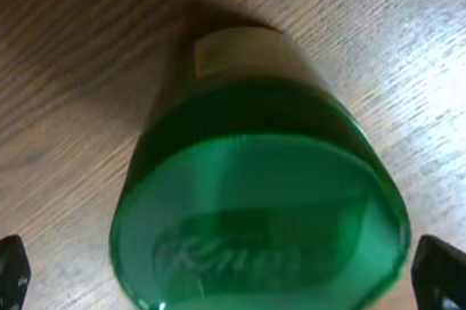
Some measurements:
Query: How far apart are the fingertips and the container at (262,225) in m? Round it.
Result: It's 0.02m.
